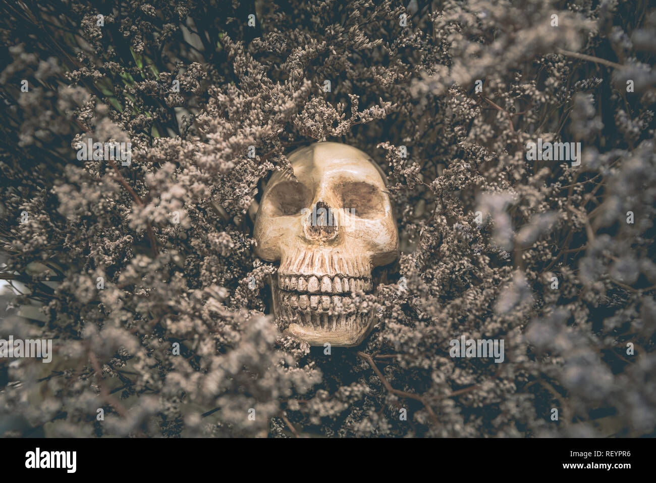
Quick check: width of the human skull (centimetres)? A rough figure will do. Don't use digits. Thirteen centimetres
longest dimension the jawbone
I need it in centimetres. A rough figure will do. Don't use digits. Nine centimetres
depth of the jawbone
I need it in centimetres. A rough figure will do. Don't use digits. Thirty-eight centimetres
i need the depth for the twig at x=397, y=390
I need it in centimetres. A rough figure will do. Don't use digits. Thirty-eight centimetres
